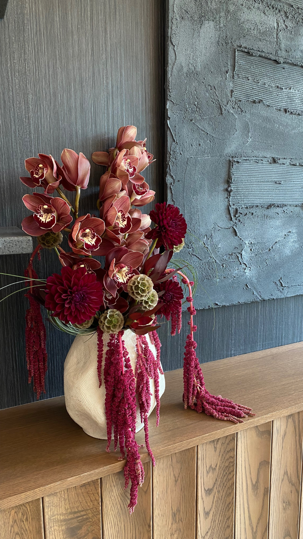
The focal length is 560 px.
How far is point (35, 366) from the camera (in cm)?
105.7
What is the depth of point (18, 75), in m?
1.08
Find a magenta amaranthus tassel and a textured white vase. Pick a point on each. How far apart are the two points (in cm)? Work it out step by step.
Magenta amaranthus tassel: pixel (122, 409), depth: about 95.4 cm
Textured white vase: pixel (88, 382), depth: about 99.9 cm
Offset across the image: about 7.3 cm
Depth offset = 99.9 - 95.4 = 4.5 cm
Distance = sqrt(offset across the image^2 + depth offset^2) = sqrt(7.3^2 + 4.5^2) = 8.6 cm
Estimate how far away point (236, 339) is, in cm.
146.5
